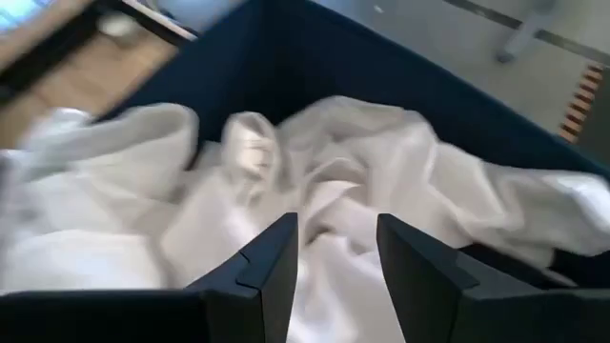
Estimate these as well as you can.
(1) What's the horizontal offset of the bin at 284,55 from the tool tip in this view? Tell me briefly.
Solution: 3.7 cm to the left to line up with the bin at 284,55.
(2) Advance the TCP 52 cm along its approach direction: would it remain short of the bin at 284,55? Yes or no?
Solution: no
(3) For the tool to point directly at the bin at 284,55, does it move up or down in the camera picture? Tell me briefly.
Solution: In the picture, up.
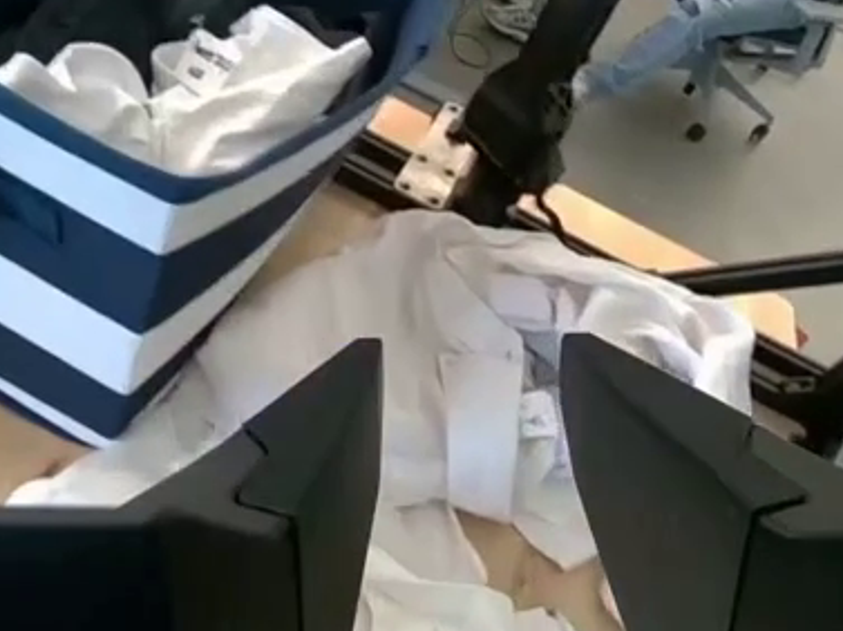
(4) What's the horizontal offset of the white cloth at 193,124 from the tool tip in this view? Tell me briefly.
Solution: 13.4 cm to the left to line up with the white cloth at 193,124.
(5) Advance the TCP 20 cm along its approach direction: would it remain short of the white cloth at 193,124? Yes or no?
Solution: yes
